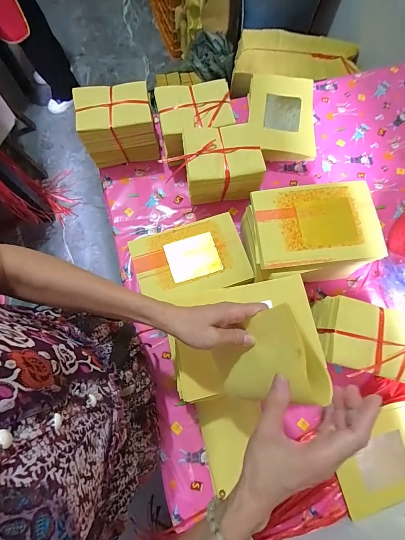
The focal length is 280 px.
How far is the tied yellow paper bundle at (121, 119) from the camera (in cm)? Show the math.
Edges: (105, 85), (118, 165)
True span ≈ 19.3 cm
Span in the image = √((118 - 105)² + (165 - 85)²) = 81 px
Distance from the camera = focal length × true span / span in the image = 280 × 19.3 / 81 = 66.7 cm
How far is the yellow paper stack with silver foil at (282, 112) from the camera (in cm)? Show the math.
Edges: (279, 75), (279, 161)
True span ≈ 22.3 cm
Span in the image = 161 - 75 = 86 px
Distance from the camera = focal length × true span / span in the image = 280 × 22.3 / 86 = 72.6 cm
